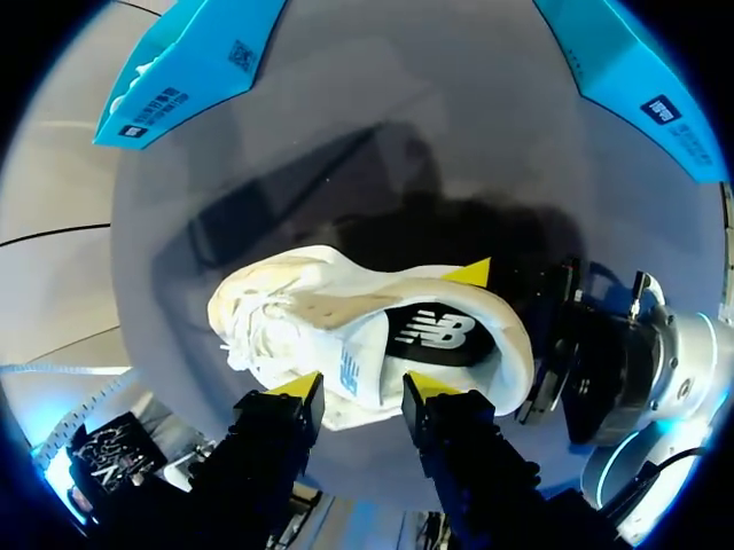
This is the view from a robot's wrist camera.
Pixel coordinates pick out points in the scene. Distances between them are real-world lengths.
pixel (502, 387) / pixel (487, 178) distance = 17.1 cm
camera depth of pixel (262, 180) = 23.5 cm
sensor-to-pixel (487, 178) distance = 18.2 cm
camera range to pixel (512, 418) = 21.1 cm
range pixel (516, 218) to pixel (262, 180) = 26.1 cm
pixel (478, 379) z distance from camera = 15.0 cm
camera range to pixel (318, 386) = 10.0 cm
